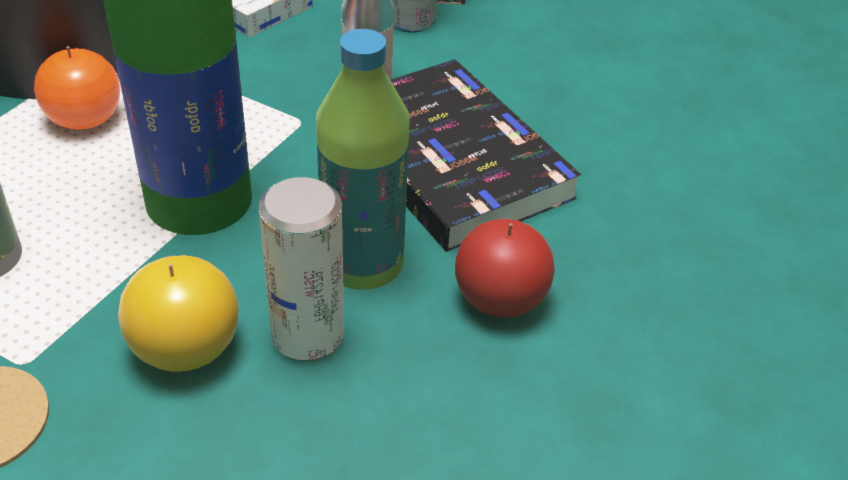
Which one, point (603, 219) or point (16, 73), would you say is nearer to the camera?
point (603, 219)

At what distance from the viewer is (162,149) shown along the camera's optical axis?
0.740 meters

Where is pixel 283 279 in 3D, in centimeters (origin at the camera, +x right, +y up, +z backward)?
(-9.2, -2.6, -65.2)

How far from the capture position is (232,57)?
2.366 ft

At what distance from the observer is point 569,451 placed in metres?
0.666

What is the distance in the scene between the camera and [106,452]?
650 millimetres

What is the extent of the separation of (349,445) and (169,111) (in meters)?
0.271

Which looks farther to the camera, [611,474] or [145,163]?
[145,163]

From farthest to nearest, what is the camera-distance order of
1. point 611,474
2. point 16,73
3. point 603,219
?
point 16,73
point 603,219
point 611,474

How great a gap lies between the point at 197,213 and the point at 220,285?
127 millimetres

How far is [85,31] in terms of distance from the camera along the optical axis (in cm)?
89.2

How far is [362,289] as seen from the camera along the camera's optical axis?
765 millimetres

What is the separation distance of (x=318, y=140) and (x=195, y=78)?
99mm

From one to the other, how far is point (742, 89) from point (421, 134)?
0.344 metres

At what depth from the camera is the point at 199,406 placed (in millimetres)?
679

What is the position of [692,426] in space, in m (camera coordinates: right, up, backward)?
(0.186, -0.129, -0.686)

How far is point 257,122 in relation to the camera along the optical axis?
909 millimetres
